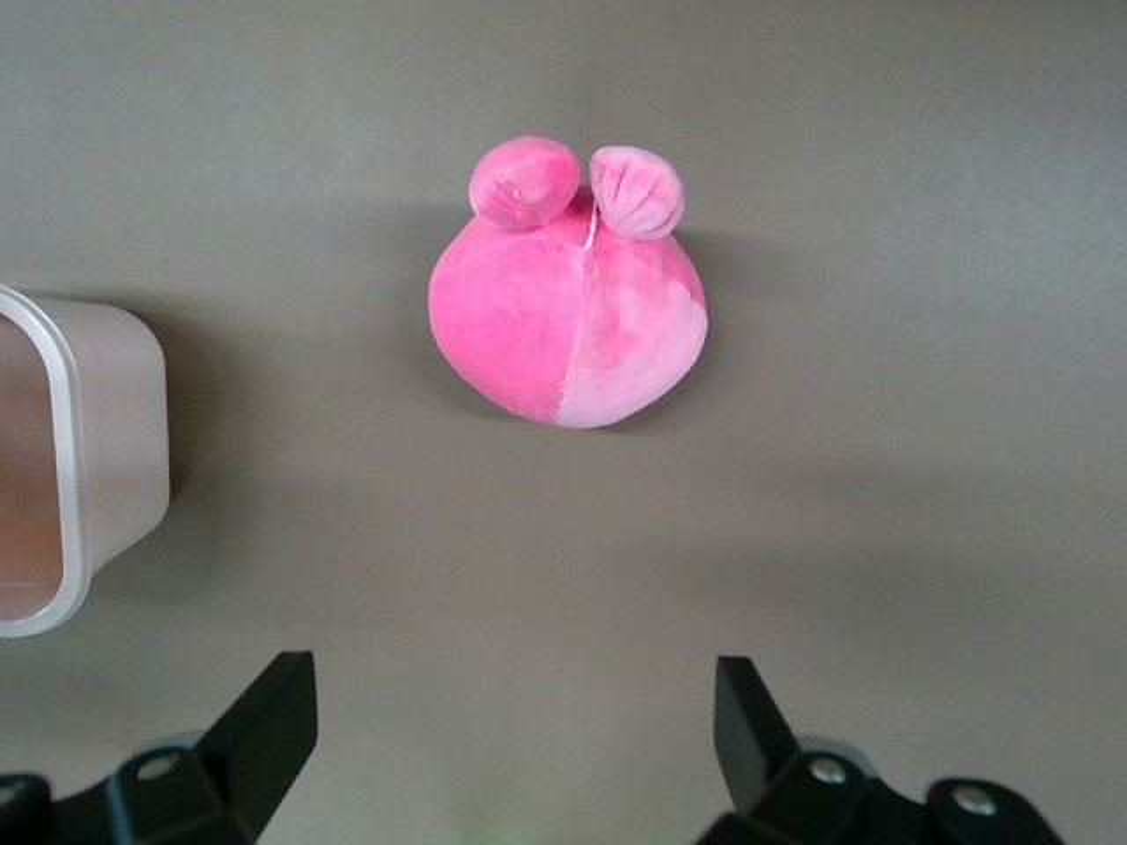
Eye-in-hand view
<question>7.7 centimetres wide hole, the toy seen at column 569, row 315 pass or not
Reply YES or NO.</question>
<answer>NO</answer>
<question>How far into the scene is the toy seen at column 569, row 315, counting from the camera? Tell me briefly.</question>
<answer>Depth: 39.2 centimetres.</answer>
